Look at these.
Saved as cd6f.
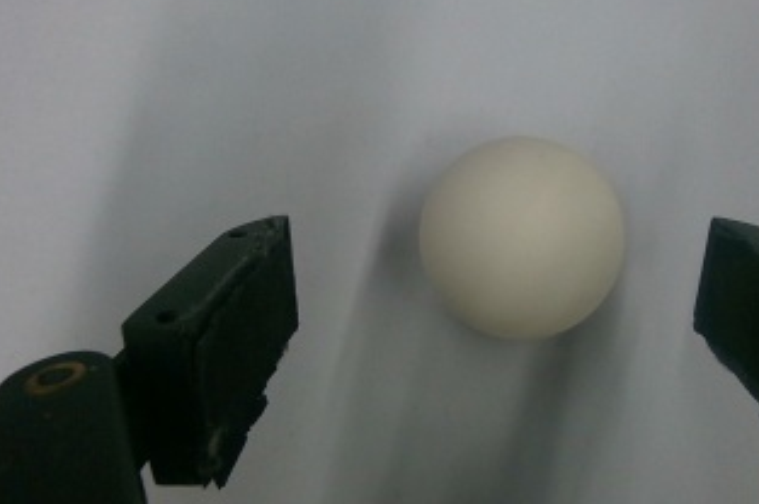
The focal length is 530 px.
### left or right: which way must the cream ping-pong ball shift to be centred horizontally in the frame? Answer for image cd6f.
left

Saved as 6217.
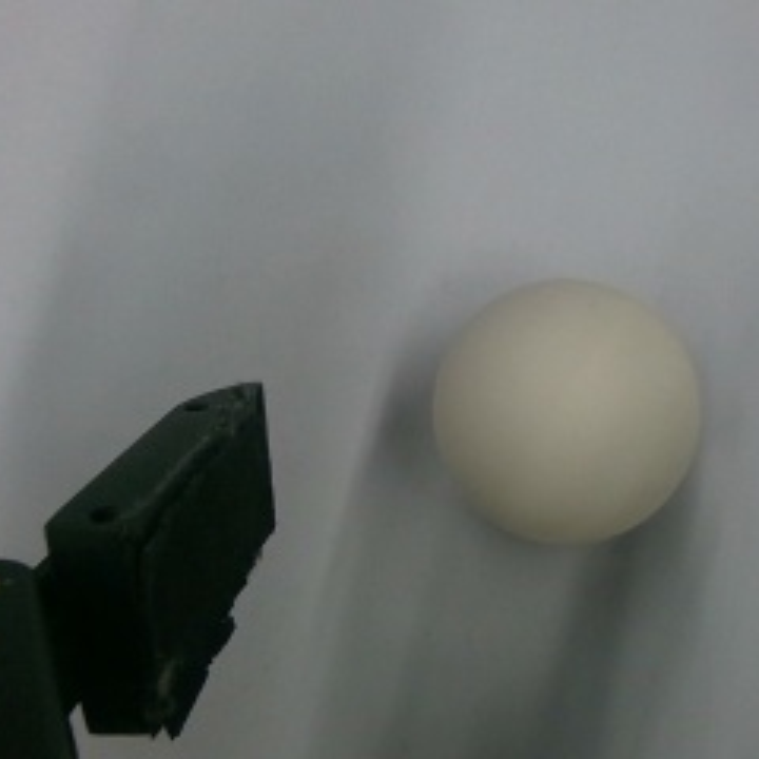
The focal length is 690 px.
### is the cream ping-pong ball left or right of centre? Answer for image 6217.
right

